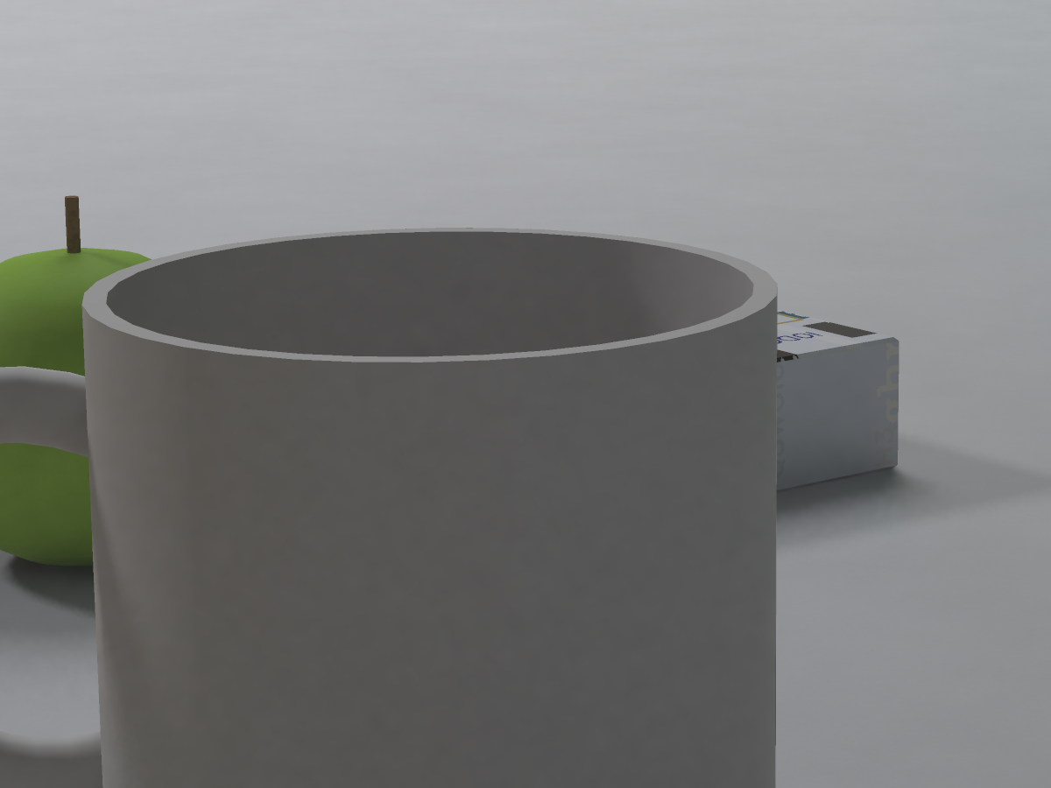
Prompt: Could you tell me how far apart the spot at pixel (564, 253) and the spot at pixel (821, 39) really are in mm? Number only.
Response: 922

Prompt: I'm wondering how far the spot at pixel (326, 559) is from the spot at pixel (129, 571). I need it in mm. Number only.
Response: 32

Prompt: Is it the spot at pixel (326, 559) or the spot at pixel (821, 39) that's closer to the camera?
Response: spot at pixel (326, 559)

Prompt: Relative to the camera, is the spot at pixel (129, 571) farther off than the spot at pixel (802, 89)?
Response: Nope.

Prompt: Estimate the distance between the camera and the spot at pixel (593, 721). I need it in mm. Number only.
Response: 405

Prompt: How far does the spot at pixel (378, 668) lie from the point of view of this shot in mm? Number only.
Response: 399

